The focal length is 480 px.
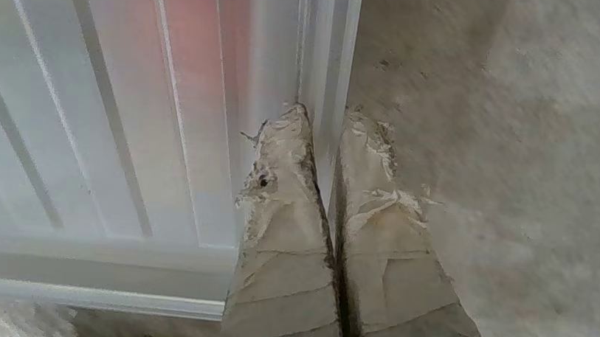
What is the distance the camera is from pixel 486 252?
0.243 metres

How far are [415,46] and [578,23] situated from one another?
5.5 cm

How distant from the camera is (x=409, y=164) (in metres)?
0.225

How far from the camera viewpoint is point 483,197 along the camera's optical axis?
0.725 ft

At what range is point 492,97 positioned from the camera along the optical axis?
188 millimetres

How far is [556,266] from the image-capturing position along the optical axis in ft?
0.757

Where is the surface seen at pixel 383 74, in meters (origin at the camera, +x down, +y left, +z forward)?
(-0.039, -0.035, 0.200)

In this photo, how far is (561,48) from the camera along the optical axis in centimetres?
16.7

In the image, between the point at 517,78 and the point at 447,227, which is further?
the point at 447,227

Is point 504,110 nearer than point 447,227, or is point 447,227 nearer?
point 504,110

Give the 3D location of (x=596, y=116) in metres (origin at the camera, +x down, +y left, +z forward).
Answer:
(-0.019, -0.109, 0.177)

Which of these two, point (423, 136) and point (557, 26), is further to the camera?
point (423, 136)

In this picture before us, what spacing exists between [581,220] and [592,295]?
5.0 centimetres

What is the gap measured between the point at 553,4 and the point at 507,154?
0.213ft

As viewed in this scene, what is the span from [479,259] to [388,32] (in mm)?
130

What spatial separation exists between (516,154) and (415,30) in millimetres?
68

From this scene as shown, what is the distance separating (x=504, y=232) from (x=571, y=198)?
0.036 meters

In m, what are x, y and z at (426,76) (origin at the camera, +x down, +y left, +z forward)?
(-0.037, -0.051, 0.193)

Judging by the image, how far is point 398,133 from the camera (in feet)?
0.708

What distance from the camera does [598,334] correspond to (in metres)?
0.249

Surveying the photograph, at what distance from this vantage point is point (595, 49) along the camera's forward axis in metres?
0.163
